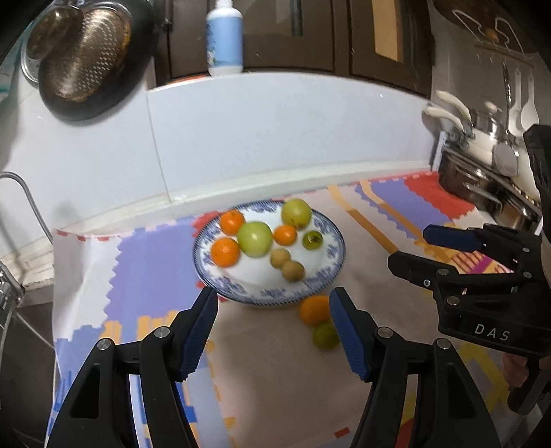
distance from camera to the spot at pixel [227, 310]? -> Approx. 22.9cm.
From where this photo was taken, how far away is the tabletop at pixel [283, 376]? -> Approx. 16.6cm.
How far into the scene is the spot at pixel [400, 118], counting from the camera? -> Approx. 41.6cm.
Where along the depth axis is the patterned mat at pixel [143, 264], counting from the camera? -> Approx. 28.7cm.
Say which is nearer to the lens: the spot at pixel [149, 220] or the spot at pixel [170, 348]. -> The spot at pixel [170, 348].
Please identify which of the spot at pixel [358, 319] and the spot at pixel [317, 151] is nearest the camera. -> The spot at pixel [358, 319].
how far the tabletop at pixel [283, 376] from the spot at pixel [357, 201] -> Approx. 35.9cm.
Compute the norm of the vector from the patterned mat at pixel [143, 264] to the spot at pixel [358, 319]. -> Approx. 31.9cm.
